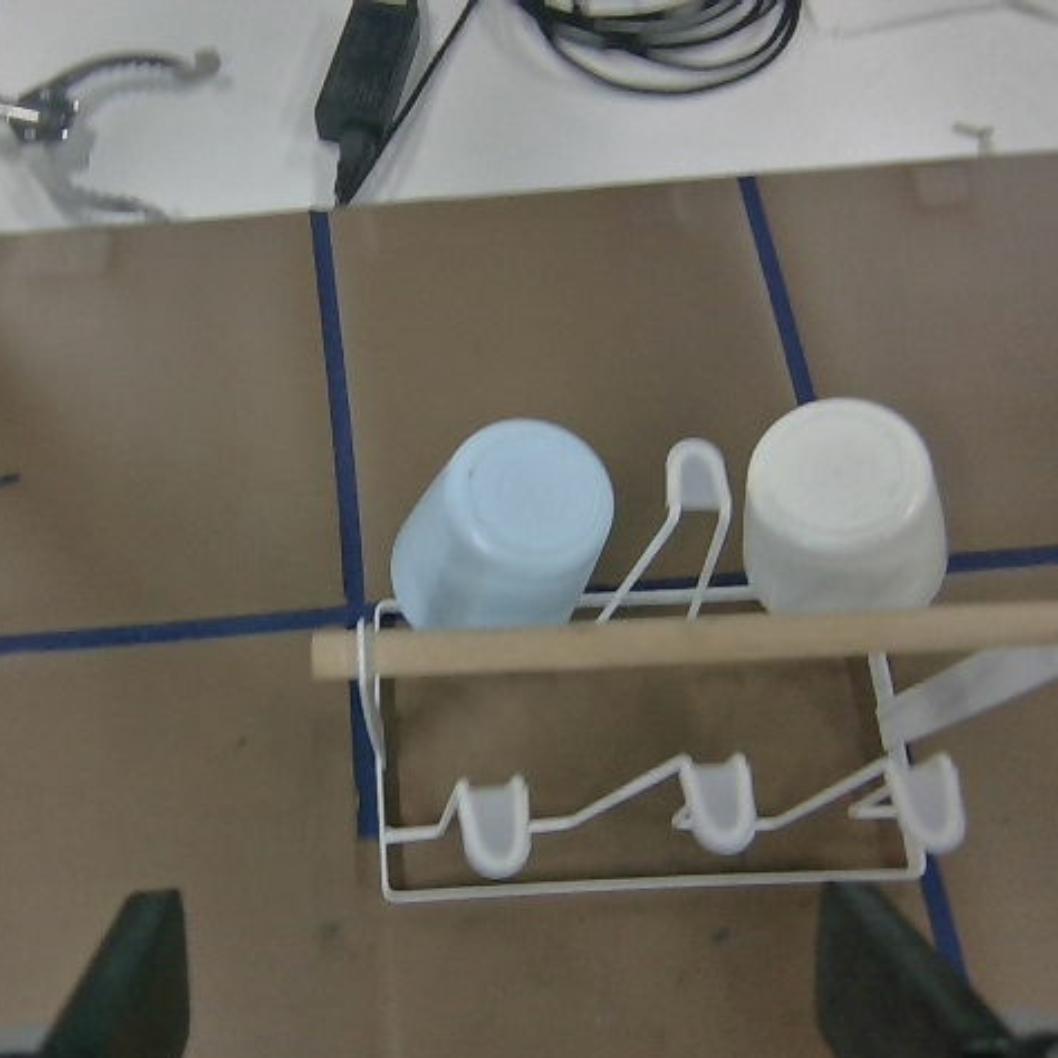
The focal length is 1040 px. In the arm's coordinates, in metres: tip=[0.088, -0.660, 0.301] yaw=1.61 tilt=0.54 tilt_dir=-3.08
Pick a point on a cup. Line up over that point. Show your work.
Cup: pixel (501, 536)
Where the gripper would land: (466, 975)
Offset right in the image: about 0.012 m
Offset up in the image: about 0.125 m
Image right, in the arm's axes = (cos(yaw), sin(yaw)) = (cos(1.61), sin(1.61)) = (-0.039, 0.999)
Image up, in the arm's axes = (-sin(yaw), cos(yaw)) = (-0.999, -0.039)
Move = offset right * image right + offset up * image up = 0.012 * (-0.039, 0.999) + 0.125 * (-0.999, -0.039) = (-0.125, 0.007) m
New position = tip + move = (0.088, -0.660) + (-0.125, 0.007) = (-0.037, -0.653) m
Length of the move = sqrt((-0.125)^2 + 0.007^2) = 0.125 m
Already lined up (within 0.02 m)? 0.125 >= 0.02, so no
